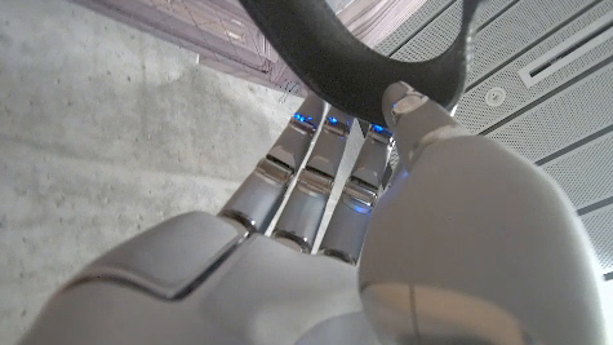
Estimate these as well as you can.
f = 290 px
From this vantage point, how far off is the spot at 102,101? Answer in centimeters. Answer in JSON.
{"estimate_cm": 61.4}
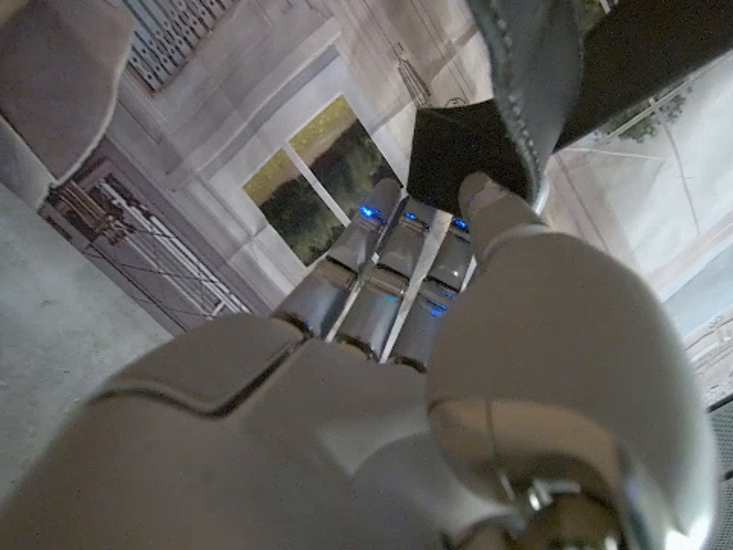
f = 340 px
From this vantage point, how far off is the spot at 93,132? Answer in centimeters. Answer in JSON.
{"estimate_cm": 44.0}
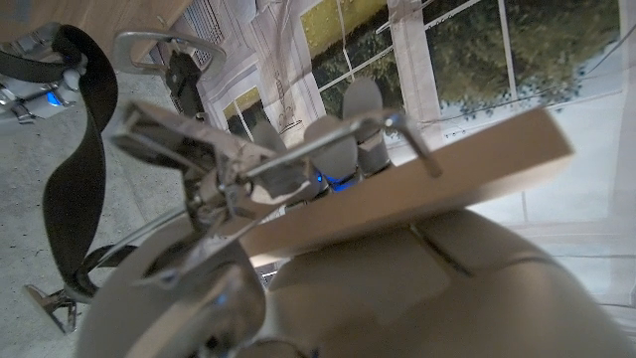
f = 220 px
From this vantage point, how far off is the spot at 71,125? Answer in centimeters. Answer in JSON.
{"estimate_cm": 61.4}
